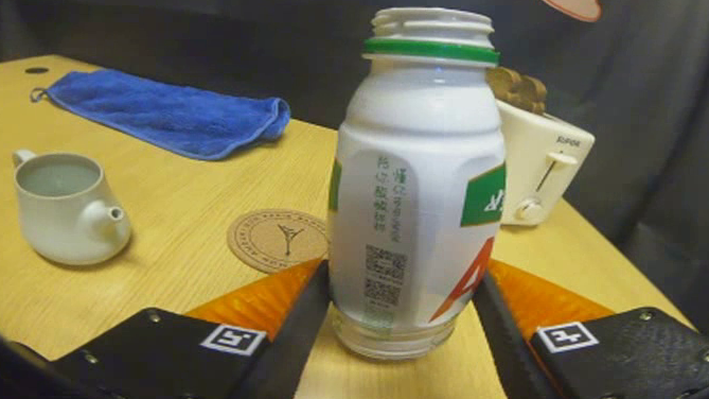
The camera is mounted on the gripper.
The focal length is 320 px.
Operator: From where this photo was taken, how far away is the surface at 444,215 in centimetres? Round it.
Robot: 9cm
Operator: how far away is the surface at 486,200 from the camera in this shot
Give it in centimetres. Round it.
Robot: 10cm
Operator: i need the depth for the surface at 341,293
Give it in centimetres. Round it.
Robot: 13cm
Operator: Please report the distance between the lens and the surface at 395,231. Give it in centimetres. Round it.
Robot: 10cm
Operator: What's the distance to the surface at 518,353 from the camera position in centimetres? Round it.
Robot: 7cm
